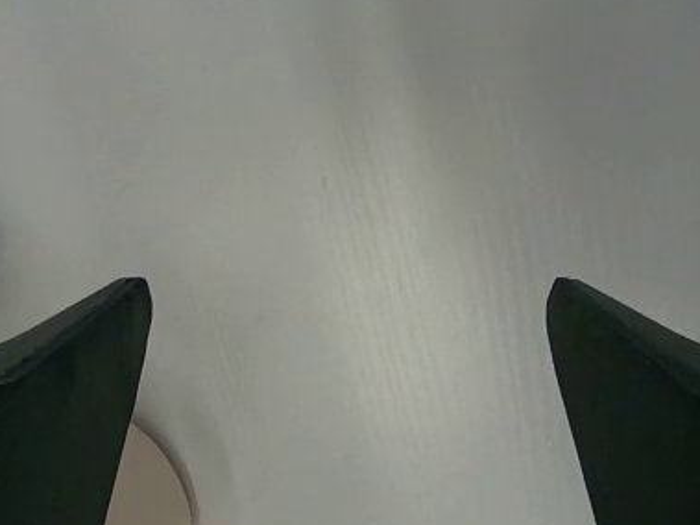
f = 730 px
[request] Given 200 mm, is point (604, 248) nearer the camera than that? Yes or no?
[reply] no
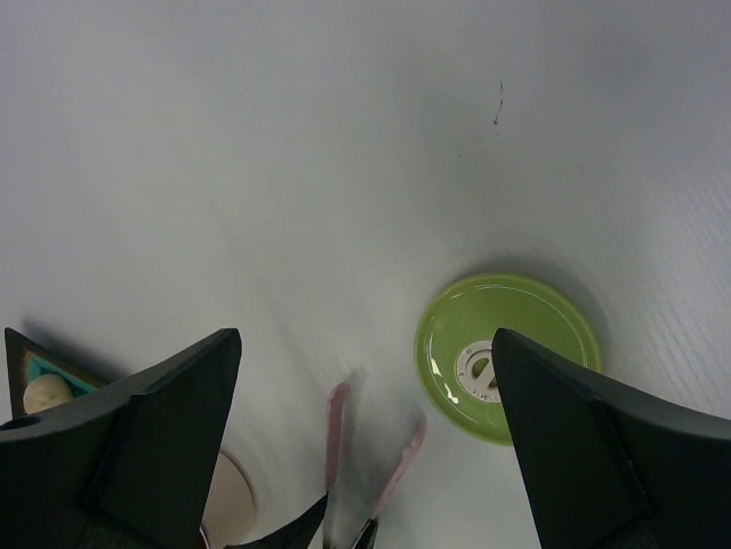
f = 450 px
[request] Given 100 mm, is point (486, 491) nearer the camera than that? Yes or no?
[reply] no
